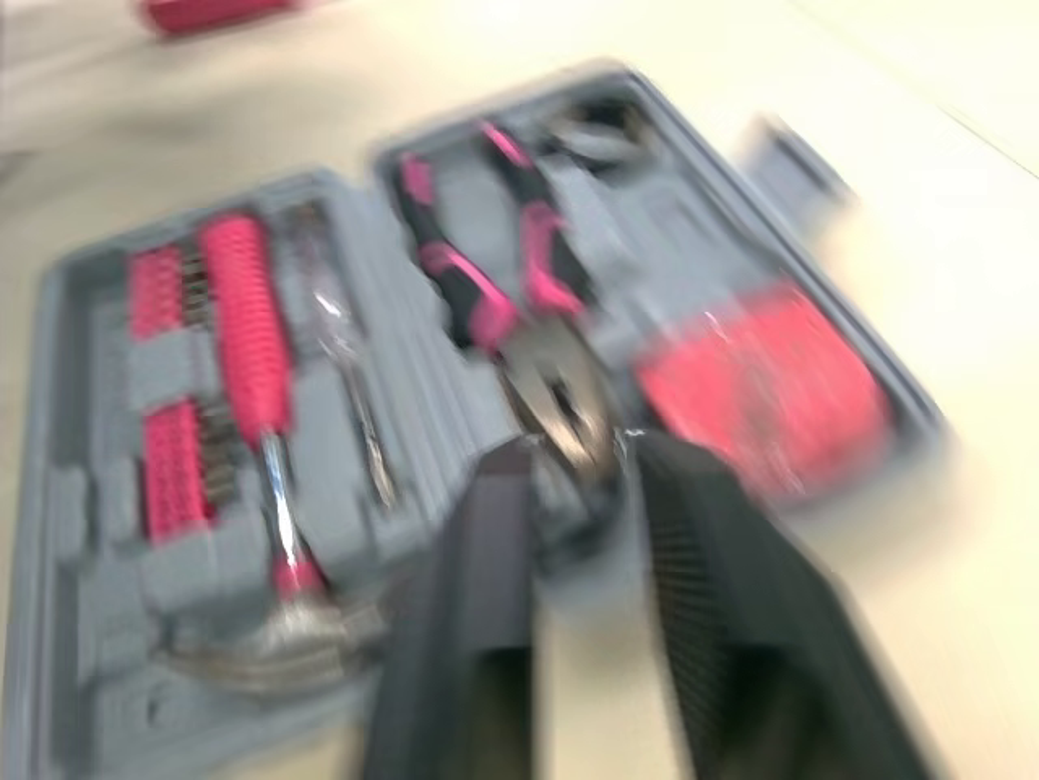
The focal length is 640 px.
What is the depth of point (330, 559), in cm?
17.1
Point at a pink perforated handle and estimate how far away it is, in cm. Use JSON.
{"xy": [250, 340], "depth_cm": 21.3}
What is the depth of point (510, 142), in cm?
25.1
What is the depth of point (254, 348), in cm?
21.0
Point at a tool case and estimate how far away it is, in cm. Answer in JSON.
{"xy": [679, 236], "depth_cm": 22.3}
